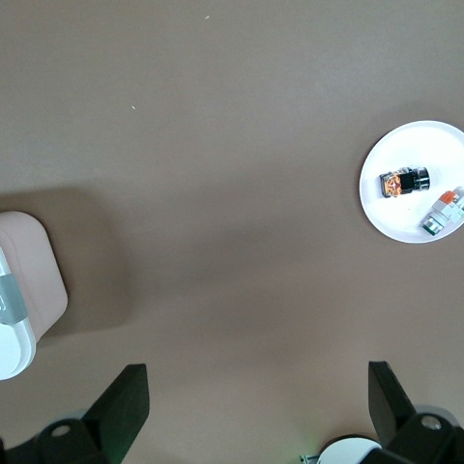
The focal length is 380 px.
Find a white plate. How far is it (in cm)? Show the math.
Position in the image: (433, 145)
Opposite edges: (421, 121), (421, 242)
Apparent span = 242 - 121 = 121 px
Actual span: about 18.3 cm
Distance = focal length * actual span / apparent span = 380 * 18.3 / 121 = 57.5 cm
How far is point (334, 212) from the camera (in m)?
0.593
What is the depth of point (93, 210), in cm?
60.3
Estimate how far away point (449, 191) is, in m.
0.569
